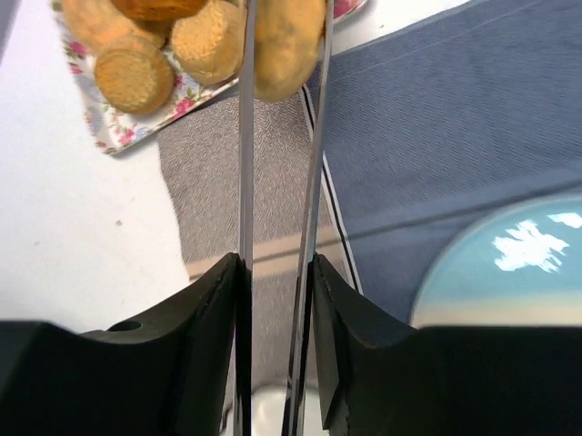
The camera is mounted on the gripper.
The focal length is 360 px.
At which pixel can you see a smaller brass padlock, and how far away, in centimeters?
no smaller brass padlock visible
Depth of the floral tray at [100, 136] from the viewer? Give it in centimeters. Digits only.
35.6
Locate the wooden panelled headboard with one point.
not in frame
